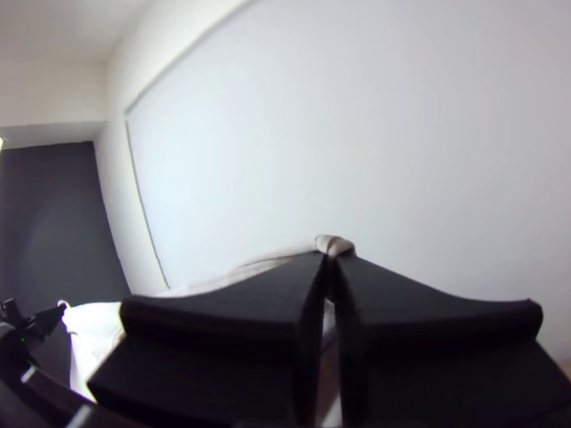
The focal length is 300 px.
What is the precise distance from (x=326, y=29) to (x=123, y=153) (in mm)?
1156

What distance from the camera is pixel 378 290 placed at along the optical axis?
6.0 centimetres

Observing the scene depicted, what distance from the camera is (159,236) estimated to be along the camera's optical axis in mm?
1261

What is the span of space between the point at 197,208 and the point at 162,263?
446 mm

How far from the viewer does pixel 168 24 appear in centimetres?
96.6

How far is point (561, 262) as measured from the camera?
44.9 centimetres

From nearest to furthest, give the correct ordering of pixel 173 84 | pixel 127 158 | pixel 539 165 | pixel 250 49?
pixel 539 165
pixel 250 49
pixel 173 84
pixel 127 158

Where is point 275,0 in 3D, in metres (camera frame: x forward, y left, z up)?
(0.692, 0.049, 0.601)

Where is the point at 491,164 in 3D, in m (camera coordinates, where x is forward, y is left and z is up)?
(0.506, -0.424, 0.094)

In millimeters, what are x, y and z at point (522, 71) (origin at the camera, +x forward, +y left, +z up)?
(414, -479, 284)

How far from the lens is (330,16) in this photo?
2.032 ft

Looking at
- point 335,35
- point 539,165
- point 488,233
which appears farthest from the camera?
point 335,35

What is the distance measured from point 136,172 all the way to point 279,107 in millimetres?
858

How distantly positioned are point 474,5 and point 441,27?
101 millimetres

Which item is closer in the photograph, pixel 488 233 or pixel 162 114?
pixel 488 233

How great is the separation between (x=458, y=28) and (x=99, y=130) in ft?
5.972

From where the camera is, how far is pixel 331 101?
0.678 metres

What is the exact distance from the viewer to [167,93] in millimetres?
1035

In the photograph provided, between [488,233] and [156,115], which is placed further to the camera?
[156,115]

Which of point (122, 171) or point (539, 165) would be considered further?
point (122, 171)

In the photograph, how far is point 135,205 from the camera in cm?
134.4

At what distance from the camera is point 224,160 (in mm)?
920

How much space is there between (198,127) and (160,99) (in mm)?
285
